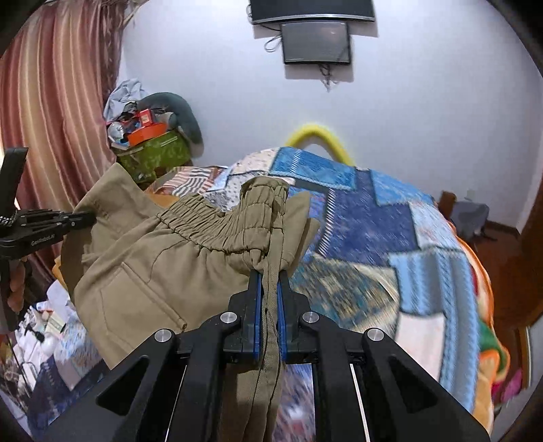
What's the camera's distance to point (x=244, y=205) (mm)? 167 millimetres
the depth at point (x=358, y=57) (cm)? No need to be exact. 82 centimetres
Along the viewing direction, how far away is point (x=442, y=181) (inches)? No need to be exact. 41 inches
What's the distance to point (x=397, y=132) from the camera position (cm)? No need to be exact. 100 centimetres
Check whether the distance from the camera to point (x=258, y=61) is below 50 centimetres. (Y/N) N
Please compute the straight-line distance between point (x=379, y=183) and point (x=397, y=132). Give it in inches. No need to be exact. 33 inches
